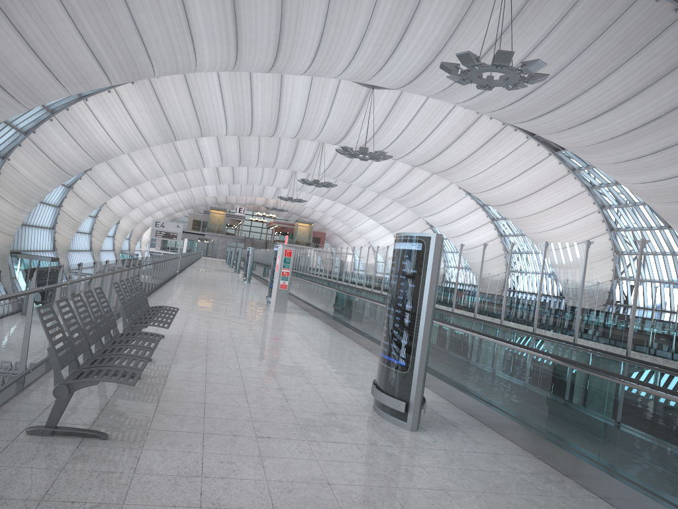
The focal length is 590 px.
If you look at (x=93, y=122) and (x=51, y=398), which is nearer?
(x=51, y=398)

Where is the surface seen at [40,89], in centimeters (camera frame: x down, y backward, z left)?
(-749, -2662, 1355)

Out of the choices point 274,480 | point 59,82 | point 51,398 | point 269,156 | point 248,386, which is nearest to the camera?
point 274,480

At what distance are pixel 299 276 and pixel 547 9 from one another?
643 inches

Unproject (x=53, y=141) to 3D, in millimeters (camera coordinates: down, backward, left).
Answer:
(-7760, -40361, 19593)

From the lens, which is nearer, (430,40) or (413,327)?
(413,327)

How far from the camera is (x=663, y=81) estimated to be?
27.7 metres

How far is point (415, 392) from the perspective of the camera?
5.53 meters

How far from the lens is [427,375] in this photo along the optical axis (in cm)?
792

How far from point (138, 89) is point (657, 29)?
30.6 meters

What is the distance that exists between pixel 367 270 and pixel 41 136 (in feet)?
103

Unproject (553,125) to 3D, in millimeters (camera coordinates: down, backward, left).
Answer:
(-7328, -33411, -12188)

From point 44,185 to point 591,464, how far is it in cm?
4583

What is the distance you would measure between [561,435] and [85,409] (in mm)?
4032

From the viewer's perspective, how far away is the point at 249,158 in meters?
63.4

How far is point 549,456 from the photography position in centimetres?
504

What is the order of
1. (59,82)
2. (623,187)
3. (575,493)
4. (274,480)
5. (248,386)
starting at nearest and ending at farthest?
(274,480) → (575,493) → (248,386) → (59,82) → (623,187)

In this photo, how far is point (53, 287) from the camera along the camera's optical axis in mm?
5780

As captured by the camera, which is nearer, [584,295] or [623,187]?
[584,295]

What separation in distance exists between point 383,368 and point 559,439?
1773 mm

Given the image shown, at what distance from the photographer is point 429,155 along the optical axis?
159 ft

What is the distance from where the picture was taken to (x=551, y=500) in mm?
4167

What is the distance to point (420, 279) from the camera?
5636 millimetres
